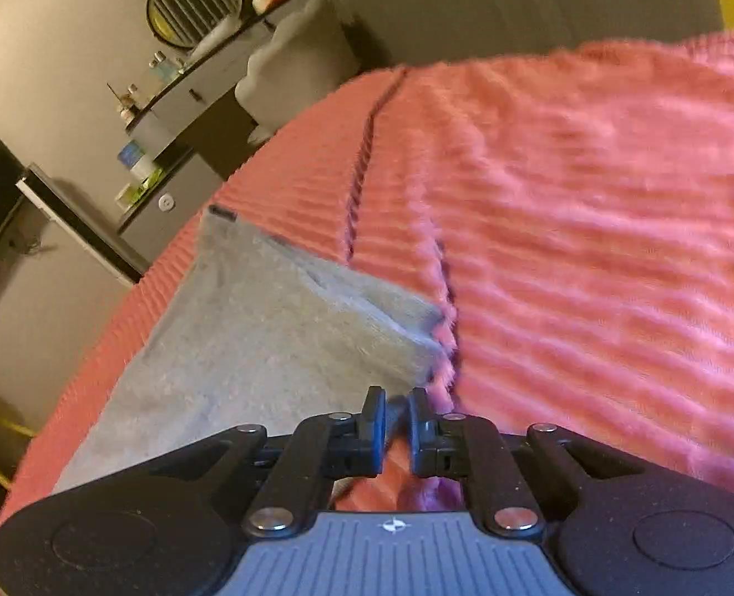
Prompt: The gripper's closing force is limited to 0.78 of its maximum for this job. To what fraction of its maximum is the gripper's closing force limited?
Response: The closing force is limited to 0.78 of its maximum.

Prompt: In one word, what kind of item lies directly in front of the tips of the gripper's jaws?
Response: Cloth

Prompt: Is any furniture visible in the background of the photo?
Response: Yes, furniture is visible in the background.

Prompt: Depth to pixel (68,126), please. (Unit: feet) No need to be exact.
Response: 4 ft

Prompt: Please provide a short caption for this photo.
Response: Gripper facing gray fabric on a pink bedspread

